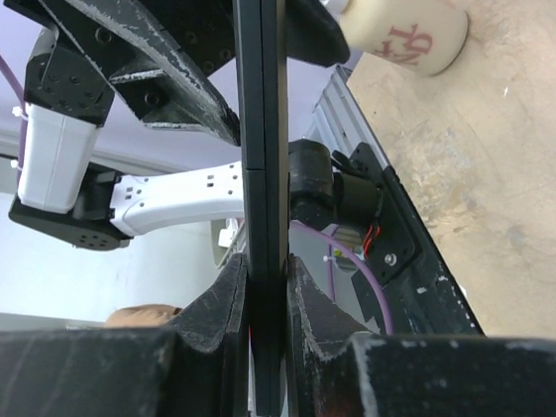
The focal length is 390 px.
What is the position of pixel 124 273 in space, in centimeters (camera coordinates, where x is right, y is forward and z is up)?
(-99.6, 249.8, -42.3)

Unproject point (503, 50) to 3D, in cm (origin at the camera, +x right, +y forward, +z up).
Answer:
(21.1, 36.5, 14.8)

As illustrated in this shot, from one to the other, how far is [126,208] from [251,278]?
1.219ft

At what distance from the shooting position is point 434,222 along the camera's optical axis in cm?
40.4

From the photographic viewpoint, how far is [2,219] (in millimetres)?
2401

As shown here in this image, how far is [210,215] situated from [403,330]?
23.8 cm

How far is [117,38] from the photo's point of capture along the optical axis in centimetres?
15.6

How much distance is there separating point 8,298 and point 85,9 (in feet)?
8.533

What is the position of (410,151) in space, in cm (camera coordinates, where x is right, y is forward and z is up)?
(15.6, 46.0, 6.8)

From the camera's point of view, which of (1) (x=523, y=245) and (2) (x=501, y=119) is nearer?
(1) (x=523, y=245)

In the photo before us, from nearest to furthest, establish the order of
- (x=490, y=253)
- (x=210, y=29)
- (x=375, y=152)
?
(x=210, y=29), (x=490, y=253), (x=375, y=152)

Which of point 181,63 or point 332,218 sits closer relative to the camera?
point 181,63

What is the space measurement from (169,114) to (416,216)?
0.336 meters

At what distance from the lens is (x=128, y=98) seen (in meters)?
0.167

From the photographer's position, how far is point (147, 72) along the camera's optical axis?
14.8 cm

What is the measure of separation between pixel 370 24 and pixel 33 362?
0.417 m

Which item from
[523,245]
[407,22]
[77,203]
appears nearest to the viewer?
[523,245]

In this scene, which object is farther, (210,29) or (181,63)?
(210,29)

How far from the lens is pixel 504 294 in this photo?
317 mm

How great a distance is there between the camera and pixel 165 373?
0.124 feet

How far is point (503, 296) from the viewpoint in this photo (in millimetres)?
317

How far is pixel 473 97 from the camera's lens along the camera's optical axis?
389mm
